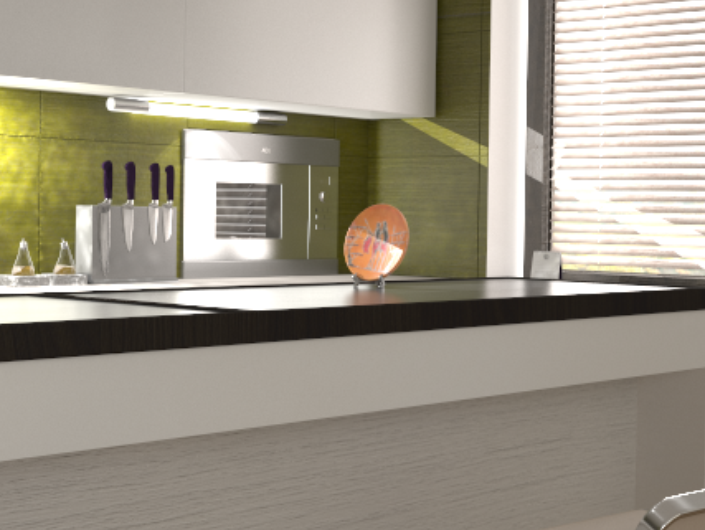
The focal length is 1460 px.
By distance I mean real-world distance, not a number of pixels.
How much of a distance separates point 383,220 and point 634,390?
0.80m

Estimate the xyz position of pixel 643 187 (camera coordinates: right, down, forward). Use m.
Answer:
(0.93, -0.25, 4.63)

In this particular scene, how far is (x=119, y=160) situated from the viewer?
4499 millimetres

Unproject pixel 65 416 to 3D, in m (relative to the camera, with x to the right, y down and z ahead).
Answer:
(-0.42, 0.22, 2.24)

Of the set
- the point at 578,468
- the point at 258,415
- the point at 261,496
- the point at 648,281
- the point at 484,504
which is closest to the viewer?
the point at 258,415

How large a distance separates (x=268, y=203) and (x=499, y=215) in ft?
2.51

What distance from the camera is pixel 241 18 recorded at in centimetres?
437

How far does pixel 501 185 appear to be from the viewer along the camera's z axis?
16.0 ft

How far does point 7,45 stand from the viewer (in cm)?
384

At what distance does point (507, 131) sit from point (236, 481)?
2.44 metres

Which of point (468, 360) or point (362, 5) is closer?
point (468, 360)

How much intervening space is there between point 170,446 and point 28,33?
1627 mm

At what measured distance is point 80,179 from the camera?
4.40 metres

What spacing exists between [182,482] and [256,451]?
0.57 feet

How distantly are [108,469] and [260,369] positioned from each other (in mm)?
309

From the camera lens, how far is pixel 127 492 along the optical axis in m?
2.57

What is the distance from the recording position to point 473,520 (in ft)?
10.6

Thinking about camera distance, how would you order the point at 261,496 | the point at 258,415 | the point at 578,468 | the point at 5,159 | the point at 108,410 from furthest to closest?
the point at 5,159 > the point at 578,468 > the point at 261,496 > the point at 258,415 > the point at 108,410

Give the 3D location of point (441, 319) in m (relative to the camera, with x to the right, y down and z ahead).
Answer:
(0.17, 0.10, 2.80)

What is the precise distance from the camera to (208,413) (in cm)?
242

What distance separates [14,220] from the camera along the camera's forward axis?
426 cm

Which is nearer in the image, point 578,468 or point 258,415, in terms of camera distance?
point 258,415

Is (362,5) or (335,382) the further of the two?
(362,5)
